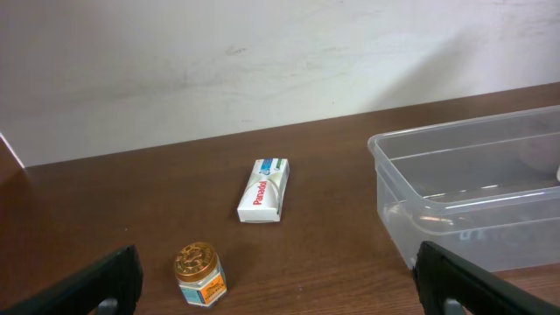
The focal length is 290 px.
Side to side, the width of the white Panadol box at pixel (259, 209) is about 50 mm.
